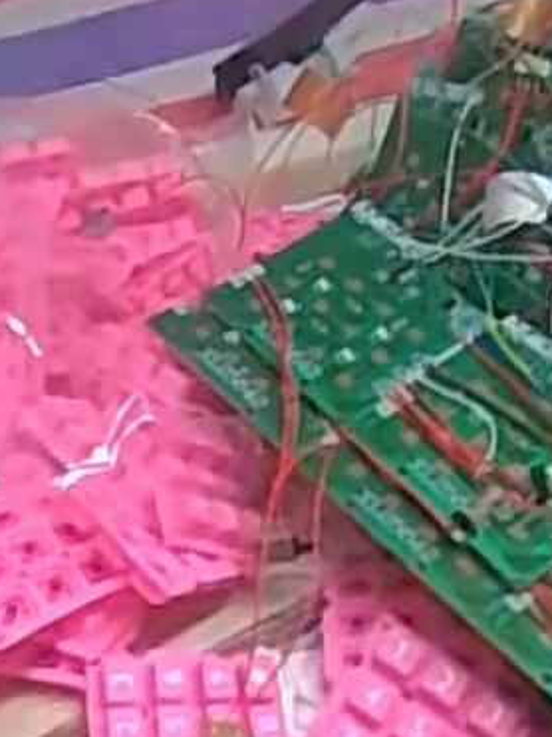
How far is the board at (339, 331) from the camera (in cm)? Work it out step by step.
Opposite edges: (227, 402), (417, 240)
Real span ≈ 8.2 cm
Apparent span = √((417 - 227)² + (402 - 240)²) = 250 px
Focal length ≈ 1370 px
Distance from the camera = focal length × real span / apparent span = 1370 × 8.2 / 250 = 44.9 cm
